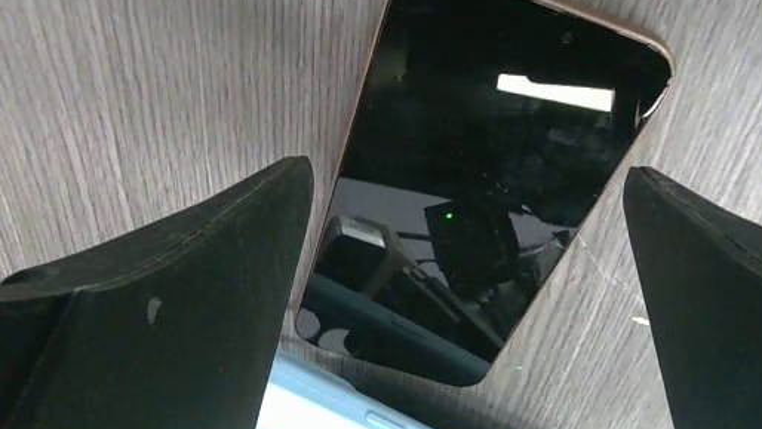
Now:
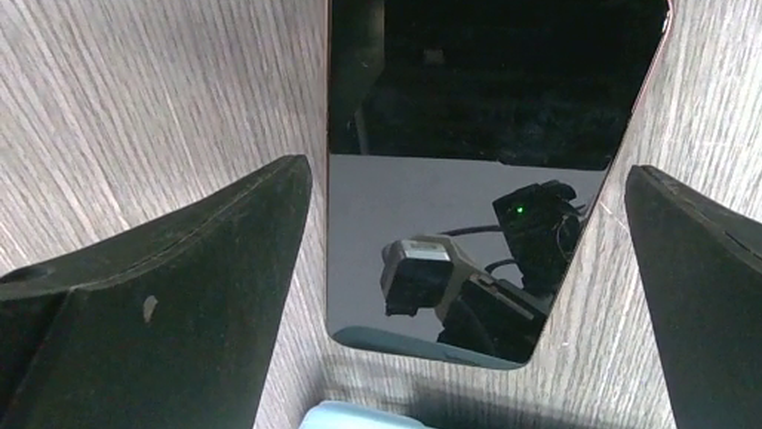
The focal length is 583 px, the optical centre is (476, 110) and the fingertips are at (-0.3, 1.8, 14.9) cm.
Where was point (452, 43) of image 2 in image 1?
[484, 74]
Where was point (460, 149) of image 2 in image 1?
[468, 168]
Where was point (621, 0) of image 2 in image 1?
[633, 61]
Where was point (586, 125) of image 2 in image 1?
[582, 163]
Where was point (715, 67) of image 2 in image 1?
[698, 127]
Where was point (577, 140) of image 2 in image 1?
[571, 176]
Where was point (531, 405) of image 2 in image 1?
[477, 423]
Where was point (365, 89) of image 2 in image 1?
[395, 98]
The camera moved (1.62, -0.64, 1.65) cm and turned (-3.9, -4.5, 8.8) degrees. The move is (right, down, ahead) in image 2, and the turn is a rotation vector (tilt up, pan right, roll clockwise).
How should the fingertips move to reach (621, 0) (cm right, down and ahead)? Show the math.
Same point in image 1: (633, 61)
Lens distortion: small
With the camera's turn undone = (633, 61) rotated by (3.9, 4.5, -8.8) degrees = (672, -9)
Disparity in x = 672 - 621 = 51 px
Pixels from centre = 672 - 476 = 196 px
Depth = (focal length · move right - pixels from centre · move ahead) / disparity = (583 · 1.62 - 196 · 1.65) / 51 = (944.46 - 323.4) / 51 = 621.06 / 51 = 12.2 cm
Right of the camera = (x - centre x) · depth / focal length = (621 - 476) · 12.2 / 583 = 3.0 cm
Down from the camera = (y - centre y) · depth / focal length = (0 - 110) · 12.2 / 583 = -2.3 cm
From the fingertips = (right, down, depth) - fingertips = (3.0, -2.3, 12.2) - (-0.3, 1.8, 14.9) = (3.3, -4.1, -2.7) cm
If I closed now, would that point be between the fingertips? no
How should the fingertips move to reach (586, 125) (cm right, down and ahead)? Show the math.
Same point in image 1: (582, 163)
Lens distortion: small
With the camera's turn undone = (582, 163) rotated by (3.9, 4.5, -8.8) degrees = (634, 103)
Disparity in x = 634 - 586 = 48 px
Pixels from centre = 634 - 476 = 158 px
Depth = (focal length · move right - pixels from centre · move ahead) / disparity = (583 · 1.62 - 158 · 1.65) / 48 = (944.46 - 260.7) / 48 = 683.76 / 48 = 14.2 cm
Right of the camera = (x - centre x) · depth / focal length = (586 - 476) · 14.2 / 583 = 2.7 cm
Down from the camera = (y - centre y) · depth / focal length = (125 - 110) · 14.2 / 583 = 0.4 cm
From the fingertips = (right, down, depth) - fingertips = (2.7, 0.4, 14.2) - (-0.3, 1.8, 14.9) = (3.0, -1.4, -0.7) cm
If I closed now, would that point be between the fingertips? maybe
